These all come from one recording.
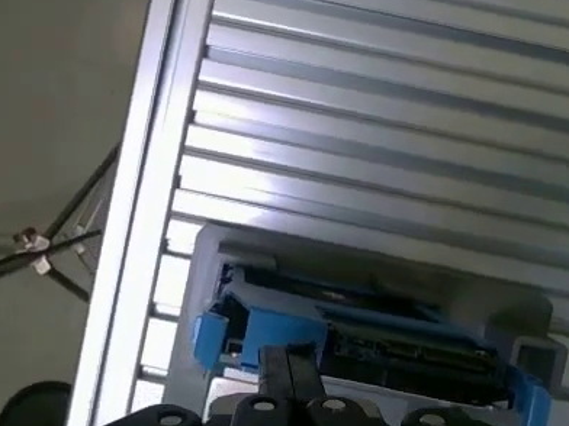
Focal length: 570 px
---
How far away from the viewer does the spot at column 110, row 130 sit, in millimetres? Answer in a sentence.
The depth is 1114 mm.

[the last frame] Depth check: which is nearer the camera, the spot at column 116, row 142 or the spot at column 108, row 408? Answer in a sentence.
That's the spot at column 108, row 408.

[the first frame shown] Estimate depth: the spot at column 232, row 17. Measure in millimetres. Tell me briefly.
Maybe 336 mm.

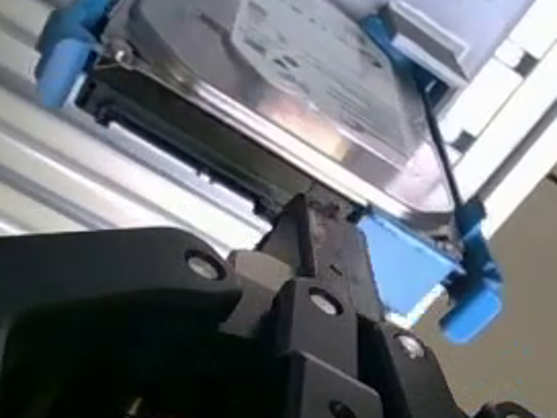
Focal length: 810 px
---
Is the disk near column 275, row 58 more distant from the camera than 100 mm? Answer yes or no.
yes

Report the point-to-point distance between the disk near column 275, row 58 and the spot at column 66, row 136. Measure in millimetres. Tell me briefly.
Looks like 154 mm.

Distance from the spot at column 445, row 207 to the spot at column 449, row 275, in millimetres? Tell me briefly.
Approximately 21 mm.

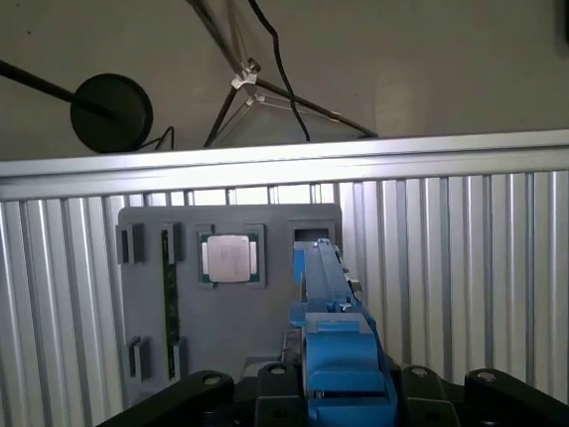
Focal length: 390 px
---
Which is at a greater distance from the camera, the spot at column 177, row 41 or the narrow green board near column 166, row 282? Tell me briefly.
The spot at column 177, row 41.

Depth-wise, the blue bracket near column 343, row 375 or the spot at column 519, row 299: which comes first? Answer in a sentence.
It's the blue bracket near column 343, row 375.

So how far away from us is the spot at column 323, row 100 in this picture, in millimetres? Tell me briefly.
Approximately 1145 mm.

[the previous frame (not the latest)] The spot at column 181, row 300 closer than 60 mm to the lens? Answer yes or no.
no

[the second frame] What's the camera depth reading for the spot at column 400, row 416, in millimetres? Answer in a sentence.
The camera is 101 mm from the spot at column 400, row 416.

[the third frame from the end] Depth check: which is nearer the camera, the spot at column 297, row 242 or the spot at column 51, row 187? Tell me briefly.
The spot at column 297, row 242, it seems.

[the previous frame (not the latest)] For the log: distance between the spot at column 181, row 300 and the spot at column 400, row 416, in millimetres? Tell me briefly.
Roughly 32 mm in a straight line.

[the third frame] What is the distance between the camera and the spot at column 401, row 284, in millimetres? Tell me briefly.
Around 364 mm.

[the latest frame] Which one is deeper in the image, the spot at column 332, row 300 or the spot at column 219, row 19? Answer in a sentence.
The spot at column 219, row 19, it's more distant.

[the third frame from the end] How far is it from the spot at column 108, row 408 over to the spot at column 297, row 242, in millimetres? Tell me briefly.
Approximately 155 mm.

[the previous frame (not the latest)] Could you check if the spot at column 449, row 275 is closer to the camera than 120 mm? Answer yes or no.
no

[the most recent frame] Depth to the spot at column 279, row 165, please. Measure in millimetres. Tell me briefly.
Roughly 365 mm.

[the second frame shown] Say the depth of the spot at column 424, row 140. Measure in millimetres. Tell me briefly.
Roughly 240 mm from the viewpoint.

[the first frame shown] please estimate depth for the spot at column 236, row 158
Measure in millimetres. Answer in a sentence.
It's about 342 mm away.

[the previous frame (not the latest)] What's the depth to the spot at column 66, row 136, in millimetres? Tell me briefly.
Approximately 346 mm.

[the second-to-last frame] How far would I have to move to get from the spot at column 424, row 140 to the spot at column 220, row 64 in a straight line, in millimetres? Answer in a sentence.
It comes to 75 mm.

